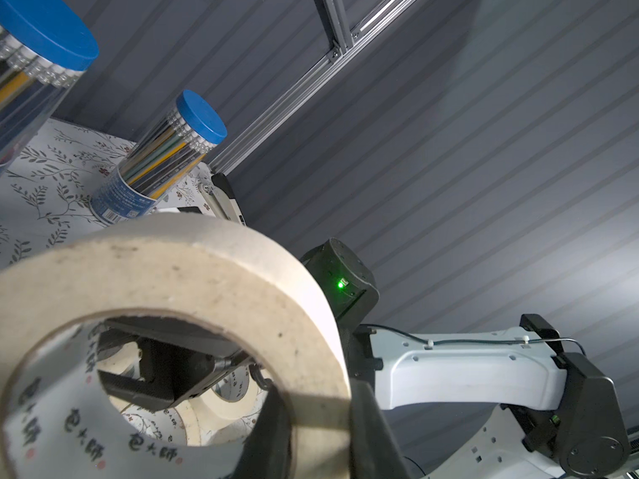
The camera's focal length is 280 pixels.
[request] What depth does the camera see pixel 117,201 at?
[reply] 14.6 in.
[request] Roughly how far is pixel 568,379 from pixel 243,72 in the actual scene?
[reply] 26.5 in.
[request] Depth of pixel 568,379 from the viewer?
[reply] 10.8 in.
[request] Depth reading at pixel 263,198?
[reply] 30.6 in.
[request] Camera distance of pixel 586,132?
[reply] 22.6 in.
